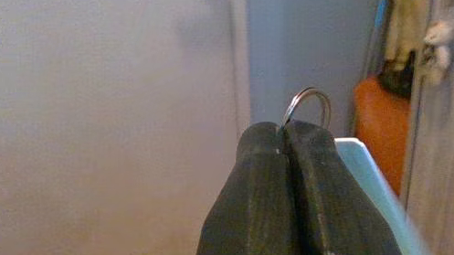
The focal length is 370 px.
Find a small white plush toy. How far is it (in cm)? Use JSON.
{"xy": [438, 38], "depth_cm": 65.6}
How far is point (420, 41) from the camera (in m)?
0.712
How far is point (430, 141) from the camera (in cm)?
74.3
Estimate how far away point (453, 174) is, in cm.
71.3
